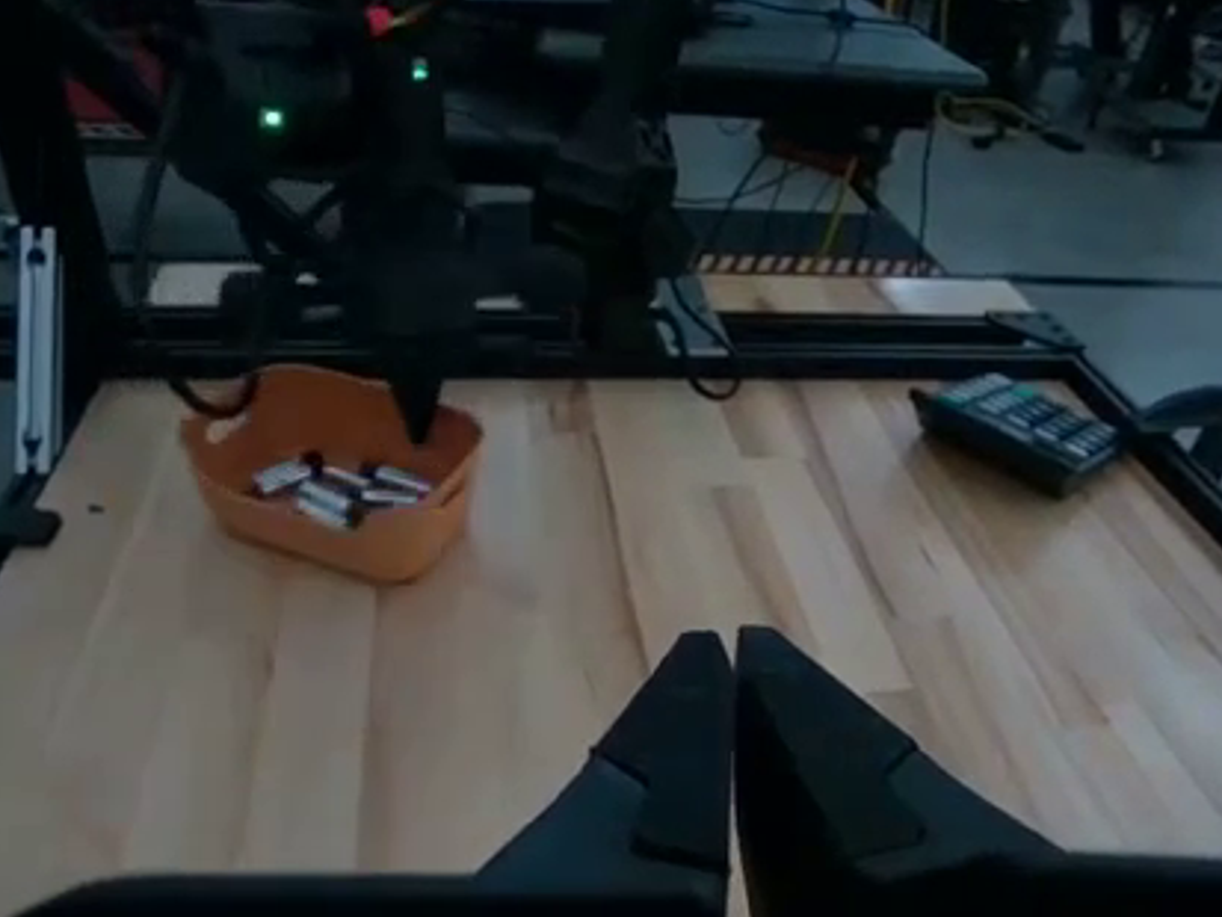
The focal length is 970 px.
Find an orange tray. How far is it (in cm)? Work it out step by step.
Pixel: (321, 412)
Edges: (298, 554), (354, 379)
Span in the image = sqrt((354 - 298)**2 + (554 - 379)**2) = 184 px
Real span ~ 10.7 cm
Distance = focal length * real span / span in the image = 970 * 10.7 / 184 = 56.4 cm
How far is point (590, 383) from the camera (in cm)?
70.9
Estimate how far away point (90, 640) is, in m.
0.47
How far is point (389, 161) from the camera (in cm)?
45.9
